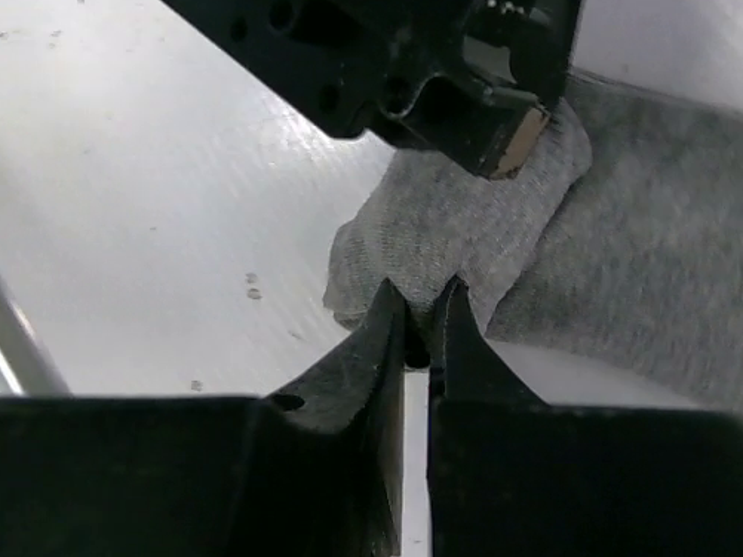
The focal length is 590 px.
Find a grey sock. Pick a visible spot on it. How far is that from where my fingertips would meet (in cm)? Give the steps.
Where the fingertips would meet: at (425, 296), depth ≈ 14.9 cm
Grey sock: at (722, 259), depth ≈ 15.3 cm
Ahead = object depth - fingertip depth = 15.3 - 14.9 = 0.4 cm
Right of the fingertips ≈ 7.8 cm
Down from the fingertips ≈ -0.9 cm
Total distance = sqrt(ahead^2 + right^2 + down^2) = sqrt(0.4^2 + 7.8^2 + (-0.9)^2) = 7.9 cm
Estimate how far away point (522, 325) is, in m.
0.166
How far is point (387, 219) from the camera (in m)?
0.149
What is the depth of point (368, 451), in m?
0.063
